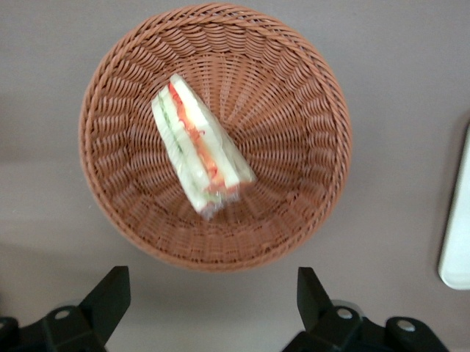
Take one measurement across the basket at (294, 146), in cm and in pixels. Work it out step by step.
Physical size: about 28.8 cm
Opposite edges: (86, 177), (344, 98)
Size in pixels = sqrt((344 - 86)^2 + (177 - 98)^2) = 270 px
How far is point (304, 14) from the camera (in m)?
0.31
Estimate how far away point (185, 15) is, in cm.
26.5
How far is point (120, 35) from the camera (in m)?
0.32
